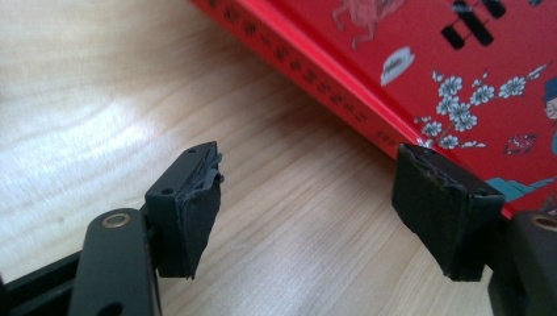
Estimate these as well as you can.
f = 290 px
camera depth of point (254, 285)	11 centimetres
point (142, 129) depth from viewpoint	11 centimetres
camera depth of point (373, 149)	17 centimetres
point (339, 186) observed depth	15 centimetres
